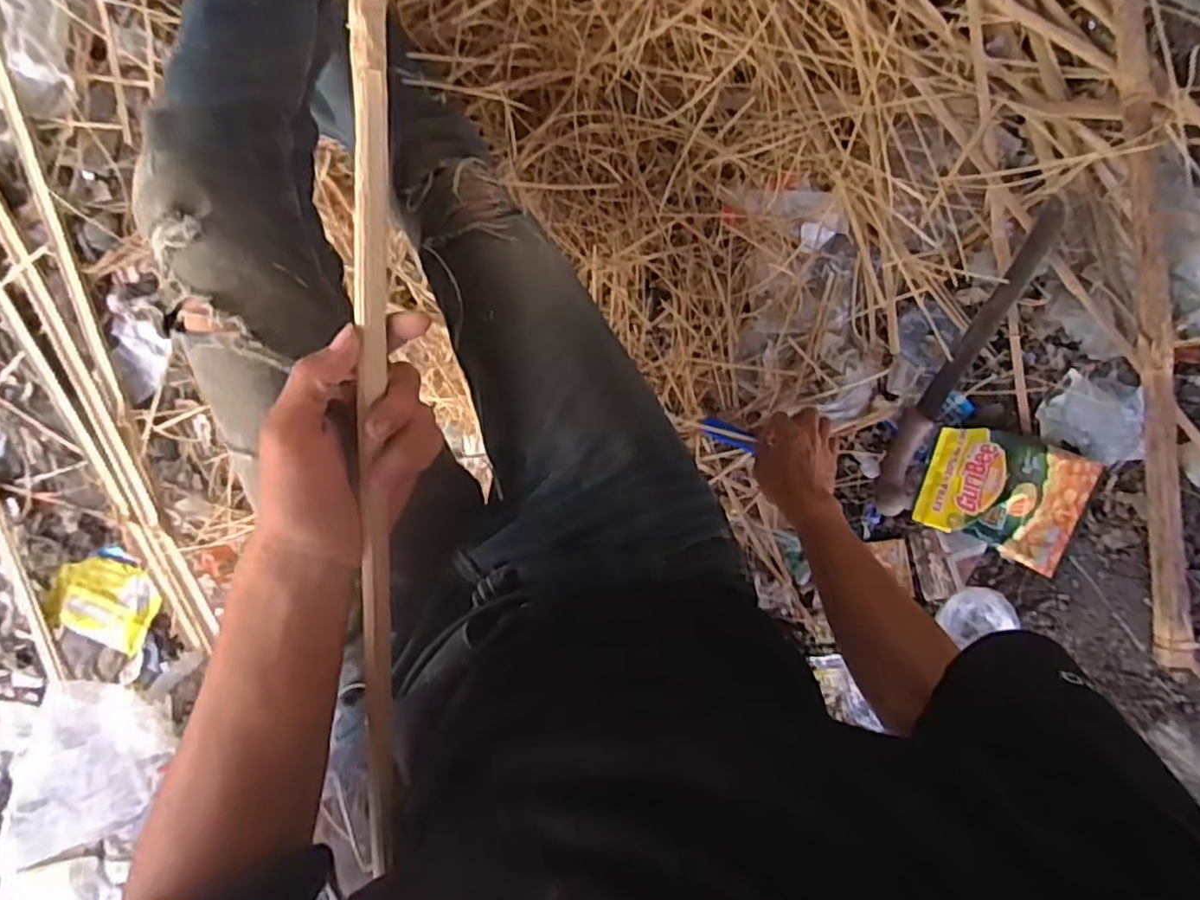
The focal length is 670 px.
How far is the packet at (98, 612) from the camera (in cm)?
90.3
